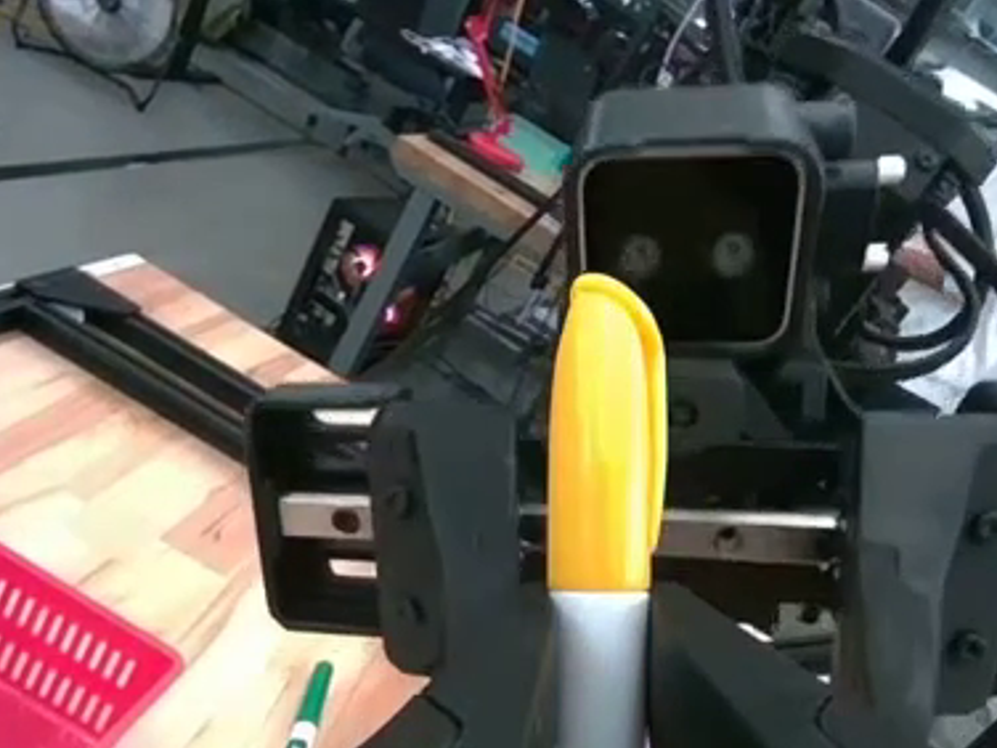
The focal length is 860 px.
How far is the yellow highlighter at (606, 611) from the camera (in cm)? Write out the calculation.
Real size ≈ 1.1 cm
Endpoints: (554, 610), (647, 613)
Size in pixels = √((647 - 554)² + (613 - 610)²) = 93 px
Depth = focal length × real size / size in pixels = 860 × 1.1 / 93 = 10.2 cm
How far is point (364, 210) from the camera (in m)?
2.380
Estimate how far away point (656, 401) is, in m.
0.106
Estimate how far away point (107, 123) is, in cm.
332.8
